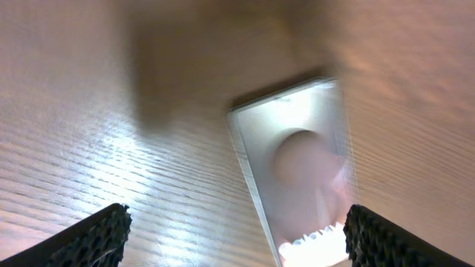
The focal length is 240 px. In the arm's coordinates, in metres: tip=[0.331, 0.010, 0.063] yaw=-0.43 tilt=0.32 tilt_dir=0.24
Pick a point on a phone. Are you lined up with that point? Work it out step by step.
Phone: at (289, 130)
Where the gripper would land: (210, 155)
Error right in the picture ~ 0.054 m
Error up in the picture ~ 0.016 m
Picture right, in the arm's axes = (cos(yaw), sin(yaw)) = (cos(-0.43), sin(-0.43)) = (0.909, -0.417)
Picture up, in the arm's axes = (-sin(yaw), cos(yaw)) = (0.417, 0.909)
Move = error right * picture right + error up * picture up = 0.054 * (0.909, -0.417) + 0.016 * (0.417, 0.909) = (0.056, -0.008) m
New position = tip + move = (0.331, 0.010) + (0.056, -0.008) = (0.387, 0.002) m
Distance to move = sqrt(0.056**2 + (-0.008)**2) = 0.057 m
Lined up (within 0.02 m)? 0.057 >= 0.02, so no
